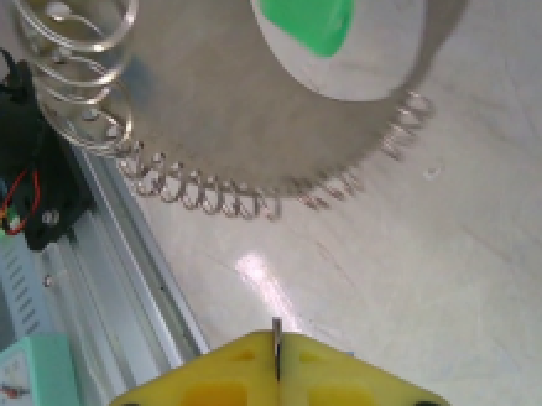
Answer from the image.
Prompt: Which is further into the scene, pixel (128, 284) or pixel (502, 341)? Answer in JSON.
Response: {"value": "pixel (128, 284)"}

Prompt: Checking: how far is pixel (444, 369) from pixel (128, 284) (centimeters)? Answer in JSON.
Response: {"value_cm": 21}

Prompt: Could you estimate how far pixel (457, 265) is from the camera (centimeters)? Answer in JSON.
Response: {"value_cm": 21}

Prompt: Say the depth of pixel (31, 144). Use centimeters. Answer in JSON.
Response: {"value_cm": 37}

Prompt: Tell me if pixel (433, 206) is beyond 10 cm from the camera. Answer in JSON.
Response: {"value": true}

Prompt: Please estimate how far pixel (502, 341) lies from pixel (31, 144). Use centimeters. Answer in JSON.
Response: {"value_cm": 36}

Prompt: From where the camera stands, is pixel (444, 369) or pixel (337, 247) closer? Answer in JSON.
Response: {"value": "pixel (444, 369)"}

